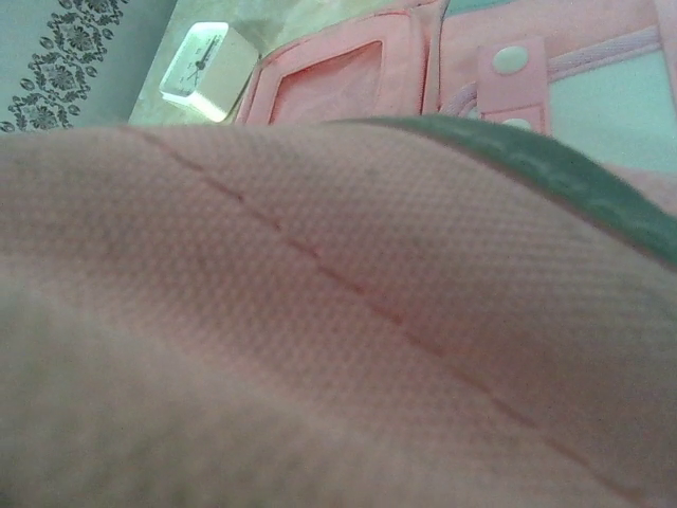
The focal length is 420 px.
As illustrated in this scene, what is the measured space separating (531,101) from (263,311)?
13.9cm

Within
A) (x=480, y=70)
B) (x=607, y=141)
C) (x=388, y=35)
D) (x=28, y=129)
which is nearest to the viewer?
(x=607, y=141)

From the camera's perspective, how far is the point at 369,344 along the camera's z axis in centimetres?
6.4

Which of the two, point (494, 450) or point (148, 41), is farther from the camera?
point (148, 41)

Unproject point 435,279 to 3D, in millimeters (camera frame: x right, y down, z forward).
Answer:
(15, 3, 65)

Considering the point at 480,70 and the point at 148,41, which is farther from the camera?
the point at 148,41

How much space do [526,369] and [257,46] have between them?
0.45m

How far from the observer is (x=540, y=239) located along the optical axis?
0.07 meters

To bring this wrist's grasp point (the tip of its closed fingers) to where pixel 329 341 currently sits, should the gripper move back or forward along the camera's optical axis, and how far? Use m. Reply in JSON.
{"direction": "back", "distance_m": 0.029}

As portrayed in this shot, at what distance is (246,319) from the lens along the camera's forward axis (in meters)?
0.06

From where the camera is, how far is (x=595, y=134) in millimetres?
138

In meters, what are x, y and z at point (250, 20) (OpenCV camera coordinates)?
(-0.098, -0.262, 0.455)

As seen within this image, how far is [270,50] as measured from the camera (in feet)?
1.36

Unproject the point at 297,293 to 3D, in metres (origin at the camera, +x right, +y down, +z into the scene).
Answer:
(-0.006, 0.005, 0.063)

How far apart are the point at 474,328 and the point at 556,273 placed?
0.054ft

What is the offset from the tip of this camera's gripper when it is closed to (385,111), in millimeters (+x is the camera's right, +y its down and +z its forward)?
(22, -105, 105)

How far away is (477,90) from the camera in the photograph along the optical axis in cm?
16.8

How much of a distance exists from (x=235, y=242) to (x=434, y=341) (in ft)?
0.11

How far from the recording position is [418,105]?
0.617 ft

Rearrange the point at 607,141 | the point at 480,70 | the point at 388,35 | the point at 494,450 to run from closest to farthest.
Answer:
the point at 494,450
the point at 607,141
the point at 480,70
the point at 388,35

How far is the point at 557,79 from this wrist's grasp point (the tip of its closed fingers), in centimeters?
14.1

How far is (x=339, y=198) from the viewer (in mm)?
66

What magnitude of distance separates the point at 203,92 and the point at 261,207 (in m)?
0.38

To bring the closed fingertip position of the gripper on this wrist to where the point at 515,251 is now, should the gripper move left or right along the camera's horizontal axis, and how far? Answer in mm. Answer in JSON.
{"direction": "right", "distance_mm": 28}

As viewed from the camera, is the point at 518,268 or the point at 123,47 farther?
the point at 123,47

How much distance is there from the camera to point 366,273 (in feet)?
0.21
